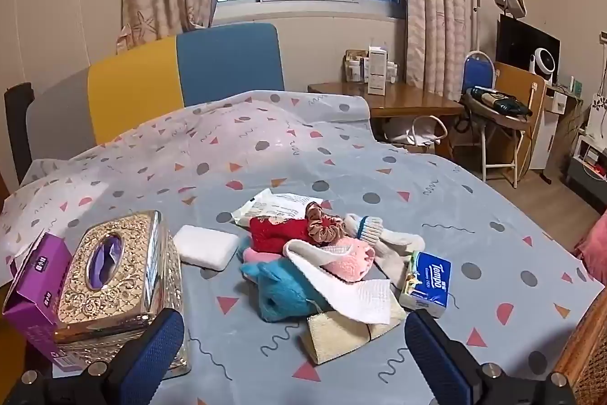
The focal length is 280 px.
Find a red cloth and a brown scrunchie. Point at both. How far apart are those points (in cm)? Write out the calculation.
Red cloth: at (270, 236), depth: about 32.4 cm
Brown scrunchie: at (325, 227), depth: about 30.9 cm
Offset across the image: about 6.4 cm
Depth offset = 32.4 - 30.9 = 1.5 cm
Distance = sqrt(offset across the image^2 + depth offset^2) = sqrt(6.4^2 + 1.5^2) = 6.6 cm
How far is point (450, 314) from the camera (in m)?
0.27
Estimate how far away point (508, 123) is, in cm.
109.8
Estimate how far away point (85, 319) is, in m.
0.18
